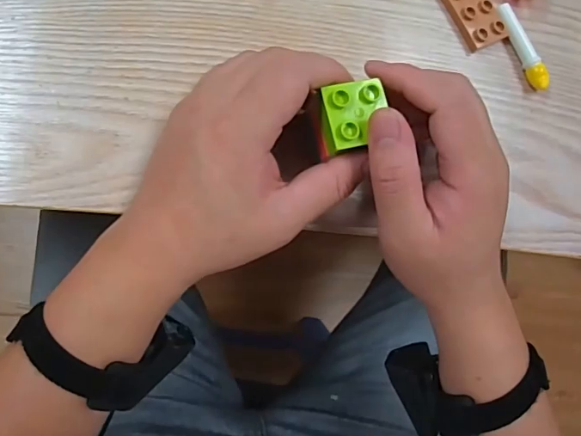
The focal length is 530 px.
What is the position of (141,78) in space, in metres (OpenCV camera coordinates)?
(-0.087, -0.085, 0.305)

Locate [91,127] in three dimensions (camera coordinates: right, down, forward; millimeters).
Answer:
(-117, -56, 299)

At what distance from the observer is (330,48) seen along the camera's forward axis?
1.046ft

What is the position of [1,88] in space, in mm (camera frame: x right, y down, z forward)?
(-178, -86, 293)

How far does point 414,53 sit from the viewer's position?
32.9cm

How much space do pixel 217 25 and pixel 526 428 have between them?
0.31 metres

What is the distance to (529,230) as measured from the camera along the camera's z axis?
13.27 inches

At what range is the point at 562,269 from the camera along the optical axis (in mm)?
1141

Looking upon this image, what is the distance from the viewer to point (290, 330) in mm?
1086

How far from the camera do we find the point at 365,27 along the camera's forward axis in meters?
0.32

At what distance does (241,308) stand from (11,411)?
2.854 ft

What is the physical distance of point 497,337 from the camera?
0.939ft

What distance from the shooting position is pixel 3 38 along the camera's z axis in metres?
0.29

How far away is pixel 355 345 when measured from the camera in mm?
534

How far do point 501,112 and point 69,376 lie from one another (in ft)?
1.03
